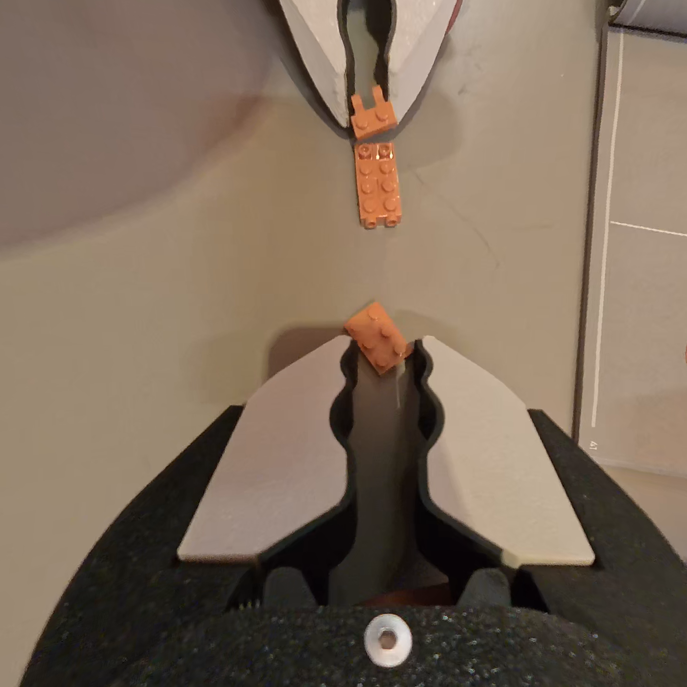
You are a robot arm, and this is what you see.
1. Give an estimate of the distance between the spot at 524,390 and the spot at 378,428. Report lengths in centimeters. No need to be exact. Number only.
6
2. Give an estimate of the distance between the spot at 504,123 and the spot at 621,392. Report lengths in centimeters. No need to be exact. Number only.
12
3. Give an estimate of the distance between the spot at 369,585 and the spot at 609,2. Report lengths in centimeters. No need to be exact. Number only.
27
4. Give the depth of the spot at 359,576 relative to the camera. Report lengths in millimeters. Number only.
128
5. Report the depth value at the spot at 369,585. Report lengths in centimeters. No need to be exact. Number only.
13
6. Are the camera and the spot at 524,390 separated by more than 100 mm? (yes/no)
yes
